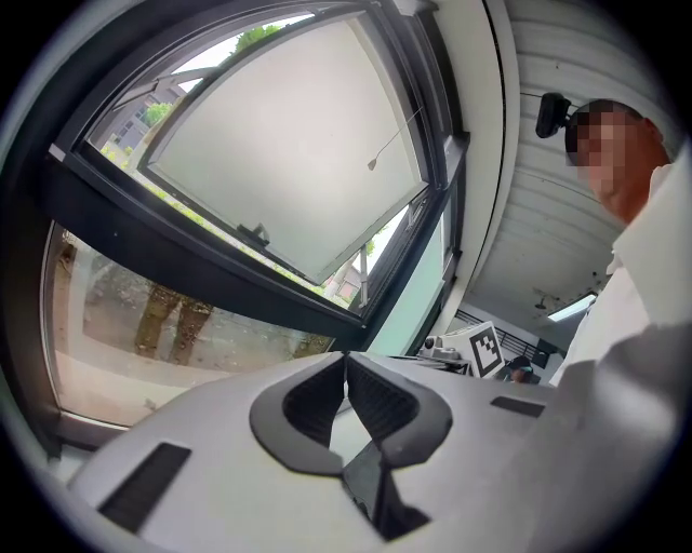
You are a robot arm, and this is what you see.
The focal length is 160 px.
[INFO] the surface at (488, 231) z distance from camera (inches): 62.6
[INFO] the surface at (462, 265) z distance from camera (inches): 95.1
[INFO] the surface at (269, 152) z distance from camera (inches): 15.5
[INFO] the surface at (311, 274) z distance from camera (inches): 29.7
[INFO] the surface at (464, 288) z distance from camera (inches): 108.2
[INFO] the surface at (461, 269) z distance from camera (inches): 100.0
